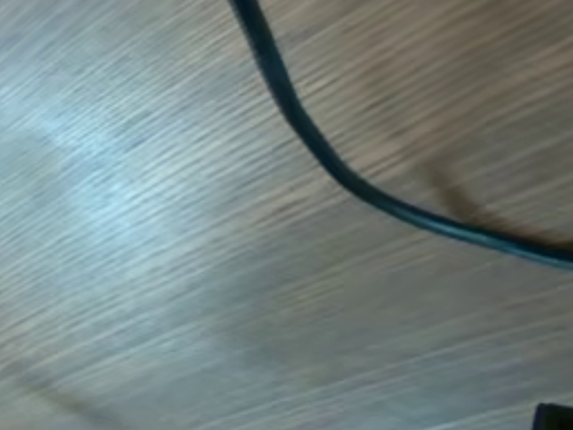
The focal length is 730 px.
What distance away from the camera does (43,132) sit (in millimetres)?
275

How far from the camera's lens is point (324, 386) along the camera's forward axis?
0.871ft

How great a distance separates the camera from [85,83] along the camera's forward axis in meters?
0.26

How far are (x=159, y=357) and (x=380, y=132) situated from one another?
0.13 m

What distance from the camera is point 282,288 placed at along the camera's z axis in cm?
26.0

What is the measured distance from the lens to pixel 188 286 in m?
0.27

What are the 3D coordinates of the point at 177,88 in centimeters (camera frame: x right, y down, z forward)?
(-3.9, -4.5, 25.1)

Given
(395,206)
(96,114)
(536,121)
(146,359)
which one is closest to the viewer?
(536,121)

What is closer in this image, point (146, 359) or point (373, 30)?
point (373, 30)

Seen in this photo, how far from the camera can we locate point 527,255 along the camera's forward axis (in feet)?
0.75

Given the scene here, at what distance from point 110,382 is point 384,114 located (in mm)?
160

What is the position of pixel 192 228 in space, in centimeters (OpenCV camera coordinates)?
(-3.5, 0.5, 26.5)

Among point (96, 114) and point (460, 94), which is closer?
point (460, 94)

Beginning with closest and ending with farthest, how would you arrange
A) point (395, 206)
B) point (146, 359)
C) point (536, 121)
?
point (536, 121), point (395, 206), point (146, 359)

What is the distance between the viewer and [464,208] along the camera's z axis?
0.23 m

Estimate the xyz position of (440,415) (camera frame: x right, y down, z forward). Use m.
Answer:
(0.050, 0.067, 0.254)

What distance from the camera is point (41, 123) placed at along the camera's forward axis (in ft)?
0.90

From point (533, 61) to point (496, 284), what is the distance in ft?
0.23

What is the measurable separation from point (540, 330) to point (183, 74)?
0.465ft

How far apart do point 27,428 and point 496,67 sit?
250 mm

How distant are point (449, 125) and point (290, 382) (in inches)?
4.30

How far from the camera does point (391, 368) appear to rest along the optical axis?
25.5 centimetres
